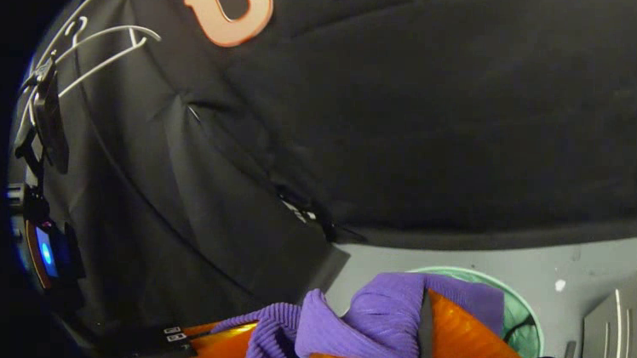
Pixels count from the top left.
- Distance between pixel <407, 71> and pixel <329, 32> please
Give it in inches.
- 8.7 in
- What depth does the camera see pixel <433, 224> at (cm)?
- 87.4 cm
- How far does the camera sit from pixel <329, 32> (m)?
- 0.574 m
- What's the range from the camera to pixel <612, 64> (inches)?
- 11.6 in
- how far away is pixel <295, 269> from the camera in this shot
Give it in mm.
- 1079 mm
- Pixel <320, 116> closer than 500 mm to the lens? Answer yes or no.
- no
